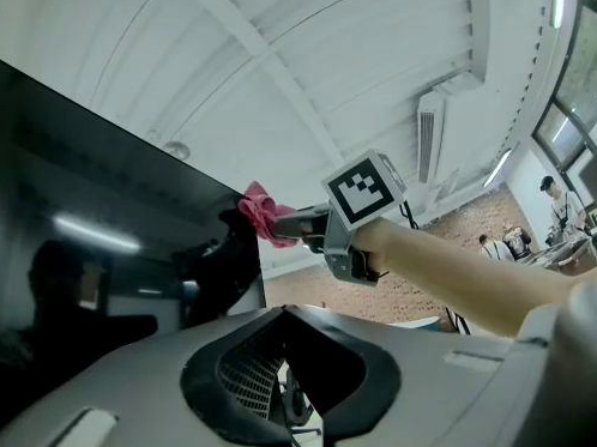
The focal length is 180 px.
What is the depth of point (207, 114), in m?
1.27
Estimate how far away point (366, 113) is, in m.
1.44
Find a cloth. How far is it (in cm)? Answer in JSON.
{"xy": [257, 204], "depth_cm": 27.0}
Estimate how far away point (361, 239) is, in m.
0.20
